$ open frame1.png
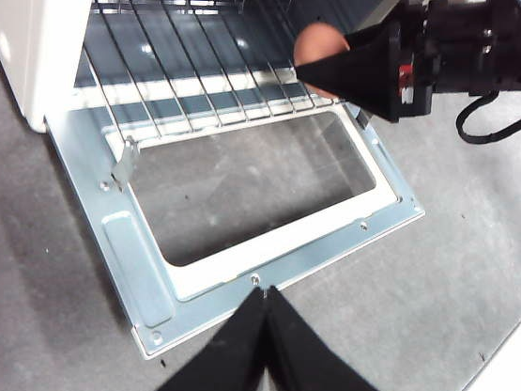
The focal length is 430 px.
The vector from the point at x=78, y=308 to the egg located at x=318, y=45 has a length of 25.6 centimetres.
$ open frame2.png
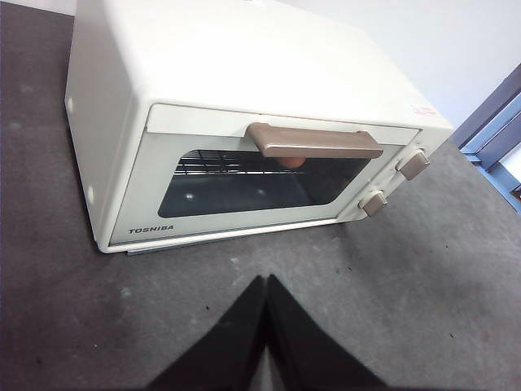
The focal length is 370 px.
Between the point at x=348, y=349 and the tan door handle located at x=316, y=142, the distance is 25.4 centimetres.
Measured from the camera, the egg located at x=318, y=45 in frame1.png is 33.6 centimetres away.
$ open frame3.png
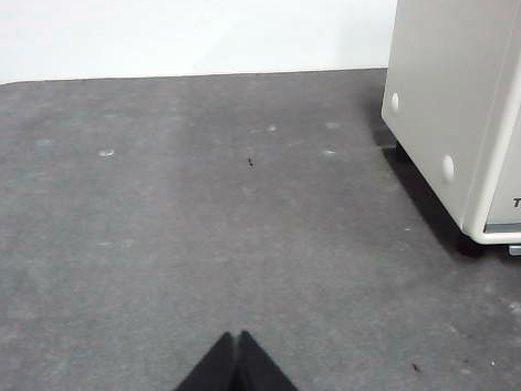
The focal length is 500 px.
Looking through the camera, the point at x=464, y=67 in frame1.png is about 27.9 centimetres away.
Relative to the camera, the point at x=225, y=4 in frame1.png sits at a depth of 42.3 centimetres.
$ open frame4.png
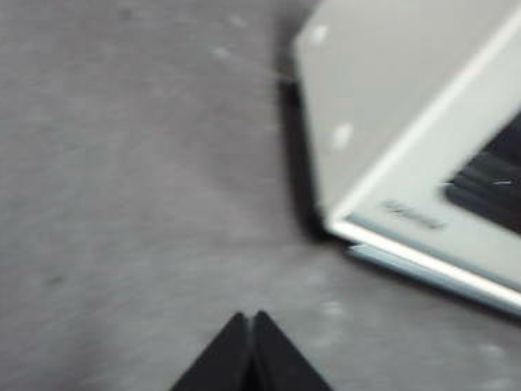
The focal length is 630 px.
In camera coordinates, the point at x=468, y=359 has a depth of 38.2 centimetres.
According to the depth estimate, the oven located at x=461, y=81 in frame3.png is 32.0 centimetres from the camera.
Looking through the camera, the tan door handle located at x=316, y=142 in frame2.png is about 29.1 centimetres away.
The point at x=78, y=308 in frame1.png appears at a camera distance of 27.1 centimetres.
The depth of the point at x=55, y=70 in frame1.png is 23.7 centimetres.
